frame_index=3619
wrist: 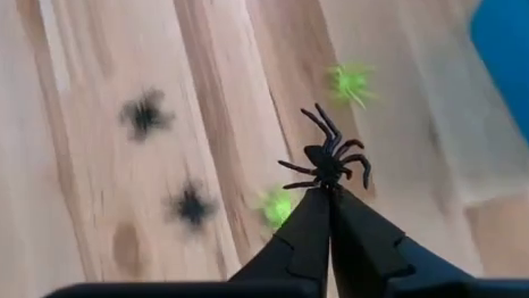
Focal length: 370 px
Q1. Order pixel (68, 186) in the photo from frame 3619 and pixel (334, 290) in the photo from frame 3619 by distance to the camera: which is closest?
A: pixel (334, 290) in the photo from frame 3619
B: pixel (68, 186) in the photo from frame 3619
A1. A

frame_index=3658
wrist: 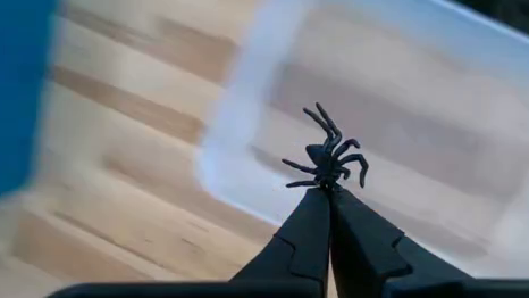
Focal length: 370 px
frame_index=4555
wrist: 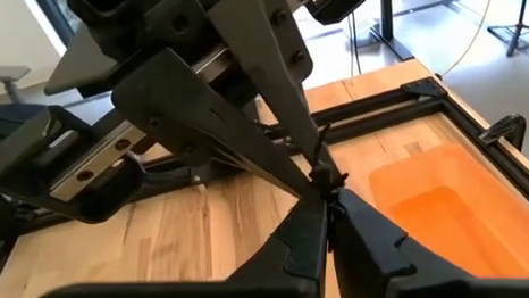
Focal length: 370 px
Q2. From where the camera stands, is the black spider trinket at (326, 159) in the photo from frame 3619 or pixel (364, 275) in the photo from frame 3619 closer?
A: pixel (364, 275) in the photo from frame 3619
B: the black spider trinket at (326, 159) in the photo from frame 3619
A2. A

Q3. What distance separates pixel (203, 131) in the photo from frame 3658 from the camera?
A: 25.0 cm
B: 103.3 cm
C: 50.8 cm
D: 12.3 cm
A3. A

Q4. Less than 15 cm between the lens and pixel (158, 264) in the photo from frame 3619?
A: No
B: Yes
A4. A

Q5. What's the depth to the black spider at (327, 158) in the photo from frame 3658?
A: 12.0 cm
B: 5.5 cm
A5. A

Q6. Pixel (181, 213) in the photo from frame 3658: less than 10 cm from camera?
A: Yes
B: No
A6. B

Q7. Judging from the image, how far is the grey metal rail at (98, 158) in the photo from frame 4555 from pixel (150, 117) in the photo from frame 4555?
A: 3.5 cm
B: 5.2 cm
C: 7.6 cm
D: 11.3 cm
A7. A

